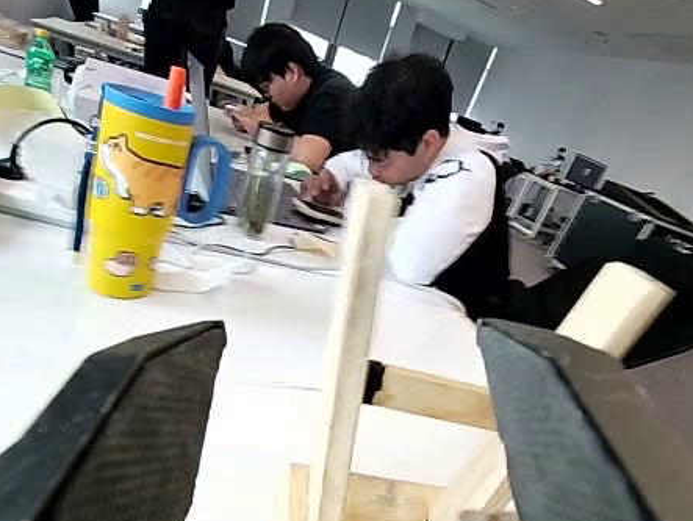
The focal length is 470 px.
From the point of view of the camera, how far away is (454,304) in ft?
2.464

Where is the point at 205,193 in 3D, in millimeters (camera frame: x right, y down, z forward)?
(-193, -91, 659)

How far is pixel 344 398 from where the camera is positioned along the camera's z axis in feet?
0.697

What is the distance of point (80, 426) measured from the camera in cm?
5.7

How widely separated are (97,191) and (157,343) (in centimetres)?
41.8

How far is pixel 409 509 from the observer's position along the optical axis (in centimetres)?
30.9

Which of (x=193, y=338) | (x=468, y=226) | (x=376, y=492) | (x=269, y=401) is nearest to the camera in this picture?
(x=193, y=338)

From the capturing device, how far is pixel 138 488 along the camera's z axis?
6.4 cm

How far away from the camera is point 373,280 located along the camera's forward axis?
199 mm

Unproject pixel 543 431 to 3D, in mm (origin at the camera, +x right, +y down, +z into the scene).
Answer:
(29, 25, 68)

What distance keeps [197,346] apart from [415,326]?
554 mm

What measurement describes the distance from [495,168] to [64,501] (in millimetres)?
999

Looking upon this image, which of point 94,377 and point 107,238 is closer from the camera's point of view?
point 94,377

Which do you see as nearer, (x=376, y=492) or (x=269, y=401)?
(x=376, y=492)

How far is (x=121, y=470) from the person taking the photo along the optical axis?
0.060 metres

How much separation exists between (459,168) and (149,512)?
2.953 ft

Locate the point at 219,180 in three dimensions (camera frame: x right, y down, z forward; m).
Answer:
(-0.163, -0.101, 0.619)

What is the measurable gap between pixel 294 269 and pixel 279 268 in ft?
0.075

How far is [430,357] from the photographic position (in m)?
0.558

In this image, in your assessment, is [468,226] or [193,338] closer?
[193,338]

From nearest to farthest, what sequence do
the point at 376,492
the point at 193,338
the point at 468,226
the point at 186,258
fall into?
the point at 193,338 < the point at 376,492 < the point at 186,258 < the point at 468,226

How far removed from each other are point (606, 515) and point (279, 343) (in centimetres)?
44.8

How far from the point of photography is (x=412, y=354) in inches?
21.72
